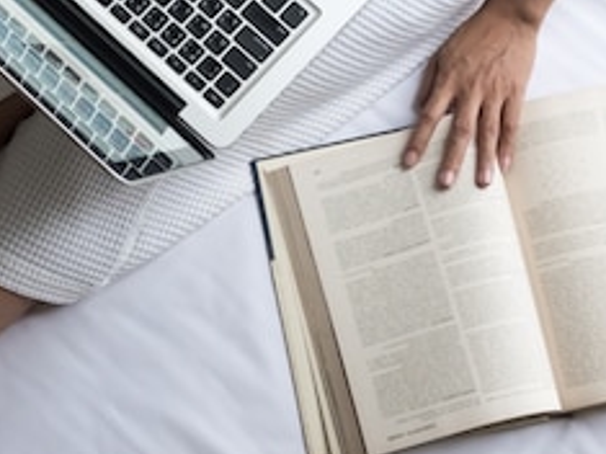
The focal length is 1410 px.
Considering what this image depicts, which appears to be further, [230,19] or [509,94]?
[509,94]

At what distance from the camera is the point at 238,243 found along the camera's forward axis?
1.06 meters

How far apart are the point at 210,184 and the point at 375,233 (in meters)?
0.13

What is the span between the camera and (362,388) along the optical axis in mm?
1028

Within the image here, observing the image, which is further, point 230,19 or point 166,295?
point 166,295

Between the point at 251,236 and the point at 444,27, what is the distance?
8.5 inches

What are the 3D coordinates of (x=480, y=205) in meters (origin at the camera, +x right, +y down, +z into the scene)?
(0.13, -0.02, 1.06)

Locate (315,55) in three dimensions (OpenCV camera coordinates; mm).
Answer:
(8, -112, 929)

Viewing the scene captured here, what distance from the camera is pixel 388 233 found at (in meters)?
1.06

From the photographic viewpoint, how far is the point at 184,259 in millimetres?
1052

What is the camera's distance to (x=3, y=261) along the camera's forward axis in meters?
0.98

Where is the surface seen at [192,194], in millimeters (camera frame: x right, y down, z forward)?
(-81, -24, 1031)

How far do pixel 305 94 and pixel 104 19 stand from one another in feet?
0.65

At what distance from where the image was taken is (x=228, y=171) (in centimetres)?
105

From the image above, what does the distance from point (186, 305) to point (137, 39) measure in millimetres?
248

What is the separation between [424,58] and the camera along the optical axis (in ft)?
3.60

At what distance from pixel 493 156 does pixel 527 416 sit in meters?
0.19

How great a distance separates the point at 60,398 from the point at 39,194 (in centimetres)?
15

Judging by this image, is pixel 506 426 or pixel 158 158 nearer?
pixel 158 158

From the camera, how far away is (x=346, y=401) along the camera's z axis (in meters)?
1.03

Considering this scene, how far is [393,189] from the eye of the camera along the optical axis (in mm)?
1064
